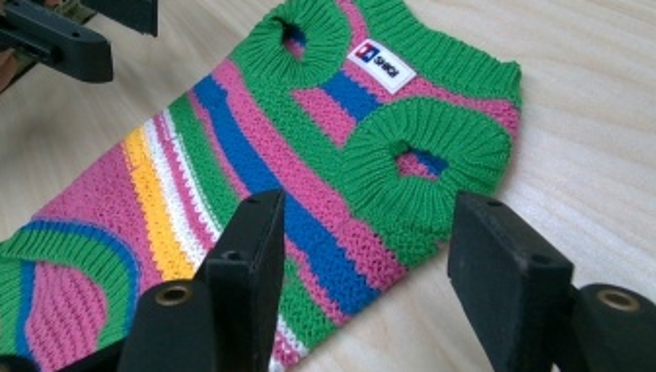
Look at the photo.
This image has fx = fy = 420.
distance from camera to the point at <139, 238> (centimeters):
20.2
the point at <639, 41> distance from viewpoint (centimeters):
16.7
camera depth of the point at <641, 73> (centimeters):
16.1
line length the point at <639, 41> to the point at <248, 326> (centimeters):
18.5
viewer distance to the point at <248, 326> (centimeters):
7.3
